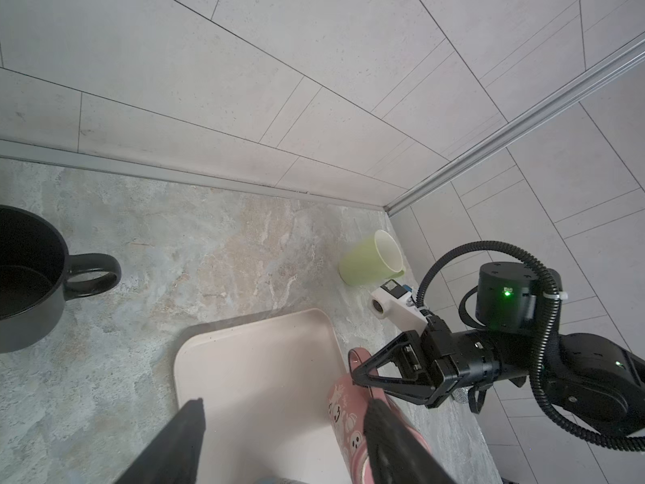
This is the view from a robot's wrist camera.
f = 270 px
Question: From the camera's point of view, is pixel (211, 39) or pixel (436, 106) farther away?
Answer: pixel (436, 106)

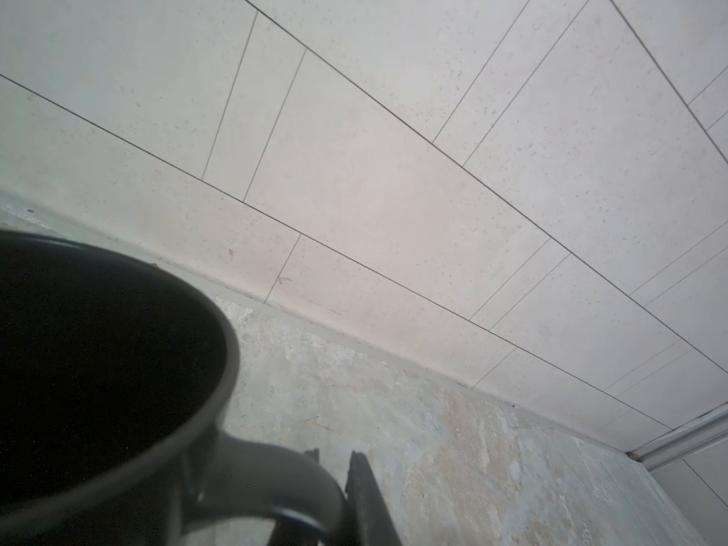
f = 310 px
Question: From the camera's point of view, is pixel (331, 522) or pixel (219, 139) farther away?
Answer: pixel (219, 139)

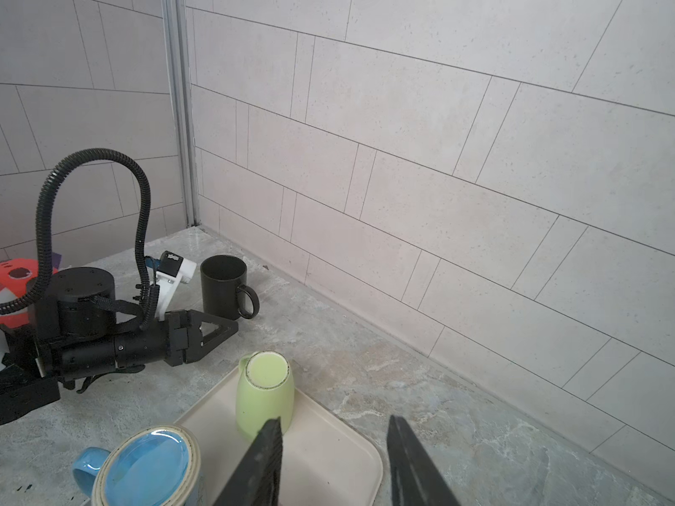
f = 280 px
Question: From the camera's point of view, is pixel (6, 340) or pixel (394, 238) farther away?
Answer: pixel (394, 238)

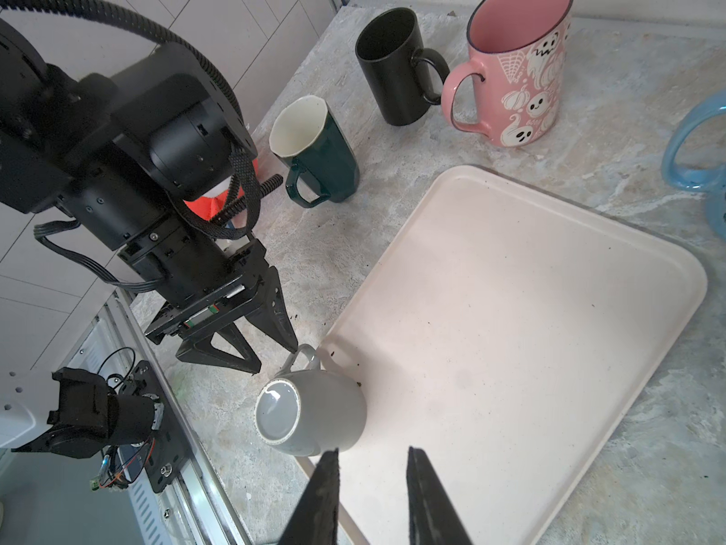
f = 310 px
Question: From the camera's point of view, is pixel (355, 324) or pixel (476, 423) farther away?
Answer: pixel (355, 324)

